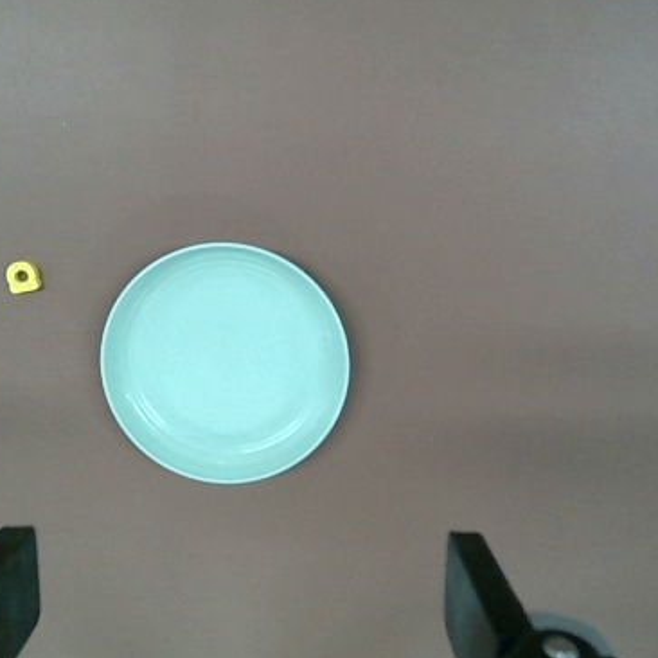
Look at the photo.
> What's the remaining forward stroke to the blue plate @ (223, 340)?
406 mm along the approach axis.
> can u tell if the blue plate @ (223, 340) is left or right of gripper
From what I can see, left.
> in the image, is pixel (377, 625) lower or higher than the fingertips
In the image, pixel (377, 625) appears lower than the fingertips.
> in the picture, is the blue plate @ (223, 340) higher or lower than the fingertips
In the picture, the blue plate @ (223, 340) appears higher than the fingertips.
